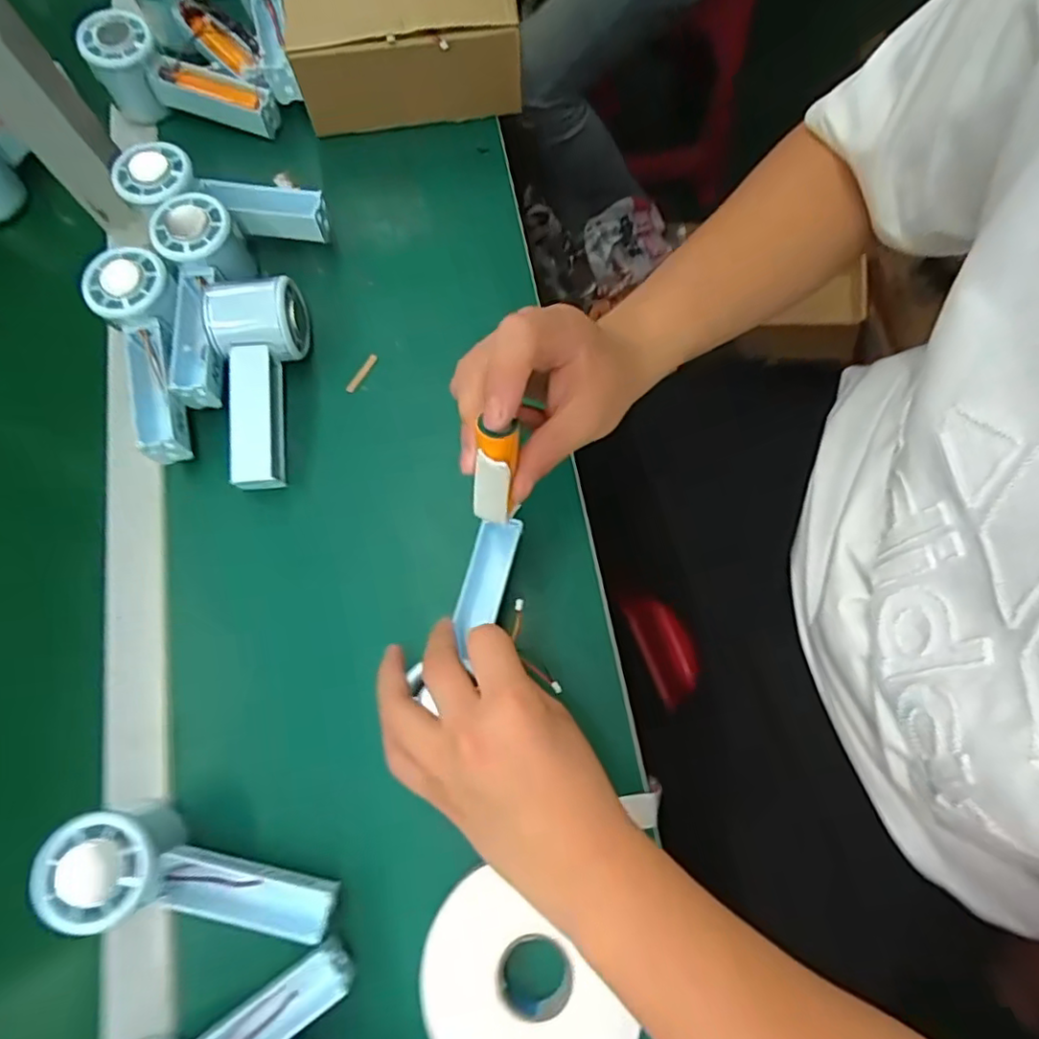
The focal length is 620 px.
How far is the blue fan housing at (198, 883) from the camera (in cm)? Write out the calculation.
Edge pixels: (30, 873), (339, 883)
Physical size ≈ 17.7 cm
Apparent size = √((339 - 30)² + (883 - 873)²) = 309 px
Depth = focal length · physical size / apparent size = 620 · 17.7 / 309 = 35.5 cm
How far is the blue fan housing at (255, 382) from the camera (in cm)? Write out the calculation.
Edge pixels: (247, 282), (282, 488)
Physical size ≈ 15.0 cm
Apparent size = √((282 - 247)² + (488 - 282)²) = 209 px
Depth = focal length · physical size / apparent size = 620 · 15.0 / 209 = 44.5 cm
